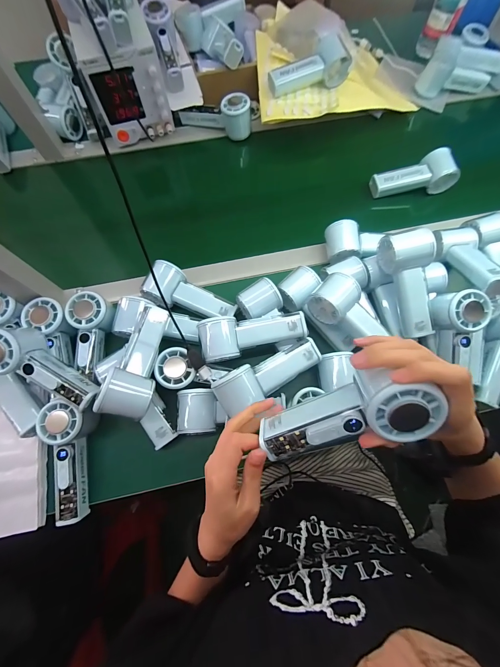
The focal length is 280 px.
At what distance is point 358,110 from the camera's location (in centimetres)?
60.6

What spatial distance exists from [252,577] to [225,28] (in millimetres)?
943

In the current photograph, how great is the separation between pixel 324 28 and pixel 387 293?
54.9cm

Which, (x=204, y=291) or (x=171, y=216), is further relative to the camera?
(x=171, y=216)

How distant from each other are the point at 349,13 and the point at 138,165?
2.453 feet

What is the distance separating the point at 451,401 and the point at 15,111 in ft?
2.54

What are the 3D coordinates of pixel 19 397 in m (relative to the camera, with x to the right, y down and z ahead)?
(-0.328, 0.091, 0.402)

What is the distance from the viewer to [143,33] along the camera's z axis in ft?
1.50

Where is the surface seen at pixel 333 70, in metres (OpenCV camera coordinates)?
(0.162, -0.510, 0.546)

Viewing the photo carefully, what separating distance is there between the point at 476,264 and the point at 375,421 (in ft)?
1.15

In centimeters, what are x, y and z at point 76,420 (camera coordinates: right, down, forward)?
(-22.7, 11.4, 36.9)

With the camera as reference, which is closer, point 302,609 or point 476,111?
point 302,609

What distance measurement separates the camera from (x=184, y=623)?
0.24 metres

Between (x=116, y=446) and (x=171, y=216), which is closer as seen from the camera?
(x=116, y=446)

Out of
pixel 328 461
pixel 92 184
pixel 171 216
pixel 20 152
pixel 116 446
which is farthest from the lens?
pixel 171 216

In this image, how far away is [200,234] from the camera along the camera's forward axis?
86.0 cm

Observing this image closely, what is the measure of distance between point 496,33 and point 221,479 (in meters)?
1.13

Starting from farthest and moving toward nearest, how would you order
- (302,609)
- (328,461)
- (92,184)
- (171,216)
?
(171,216) > (92,184) > (328,461) > (302,609)

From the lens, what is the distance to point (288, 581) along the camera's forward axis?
27.5 cm

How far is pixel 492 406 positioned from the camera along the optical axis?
0.40m

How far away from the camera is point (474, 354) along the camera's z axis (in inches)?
16.72

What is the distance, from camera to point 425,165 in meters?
0.54

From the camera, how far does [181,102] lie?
56.7 cm
